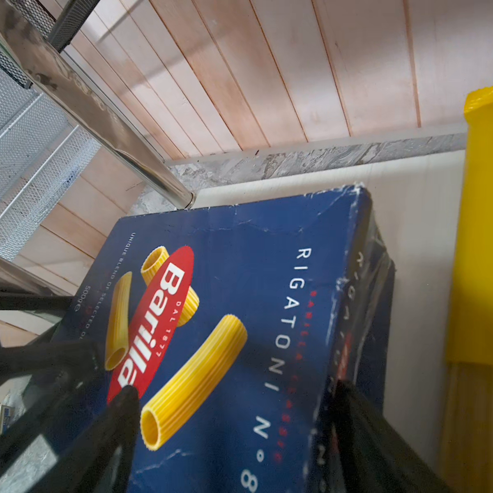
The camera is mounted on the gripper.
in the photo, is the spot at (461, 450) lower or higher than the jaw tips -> lower
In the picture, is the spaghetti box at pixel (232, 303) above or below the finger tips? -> above
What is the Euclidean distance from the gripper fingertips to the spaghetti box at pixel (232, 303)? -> 37 millimeters
